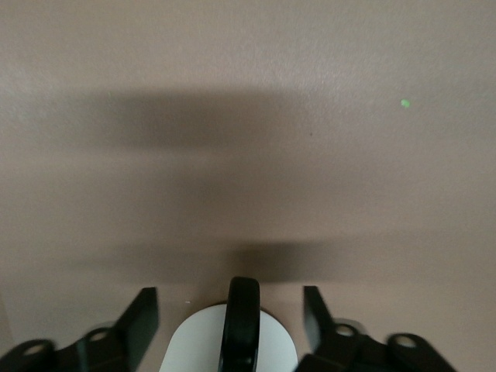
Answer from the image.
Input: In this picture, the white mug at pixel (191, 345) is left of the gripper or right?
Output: Left
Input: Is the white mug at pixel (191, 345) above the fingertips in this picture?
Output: No
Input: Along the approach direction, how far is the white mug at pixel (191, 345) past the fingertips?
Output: 1.0 cm
